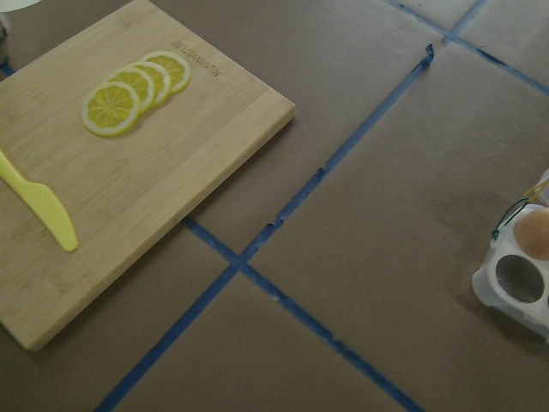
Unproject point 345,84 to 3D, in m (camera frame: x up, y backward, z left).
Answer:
(0.139, -0.448, -0.079)

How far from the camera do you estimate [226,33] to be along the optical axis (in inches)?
18.51

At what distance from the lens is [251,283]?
34.7 cm

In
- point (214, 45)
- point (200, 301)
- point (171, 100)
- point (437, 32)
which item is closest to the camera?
point (200, 301)

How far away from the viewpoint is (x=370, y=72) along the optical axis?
0.458 m

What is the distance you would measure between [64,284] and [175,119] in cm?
18.0

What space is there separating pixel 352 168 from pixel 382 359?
180 mm

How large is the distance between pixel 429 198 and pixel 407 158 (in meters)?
0.048

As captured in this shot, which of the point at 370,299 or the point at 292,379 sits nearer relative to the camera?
the point at 292,379

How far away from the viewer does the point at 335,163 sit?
0.403 m

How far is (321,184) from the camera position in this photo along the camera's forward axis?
0.392 m

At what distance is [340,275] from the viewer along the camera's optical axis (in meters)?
0.353

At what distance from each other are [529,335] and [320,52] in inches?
14.08

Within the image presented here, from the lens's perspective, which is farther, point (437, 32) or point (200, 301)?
point (437, 32)

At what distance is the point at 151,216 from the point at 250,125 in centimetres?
13.1

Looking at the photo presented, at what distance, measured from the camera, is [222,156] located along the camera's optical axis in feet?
1.245

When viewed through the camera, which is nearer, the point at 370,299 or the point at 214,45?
the point at 370,299

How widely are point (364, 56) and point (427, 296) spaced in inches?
11.18

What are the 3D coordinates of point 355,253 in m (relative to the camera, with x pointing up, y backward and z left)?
(-0.041, -0.363, -0.073)

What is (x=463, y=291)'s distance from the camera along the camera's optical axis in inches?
13.89

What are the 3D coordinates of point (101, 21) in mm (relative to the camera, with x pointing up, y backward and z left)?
(206, -439, 191)

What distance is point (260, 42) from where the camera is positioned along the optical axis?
1.535 ft

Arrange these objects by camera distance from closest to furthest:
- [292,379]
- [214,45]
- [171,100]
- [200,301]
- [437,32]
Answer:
[292,379] < [200,301] < [171,100] < [214,45] < [437,32]
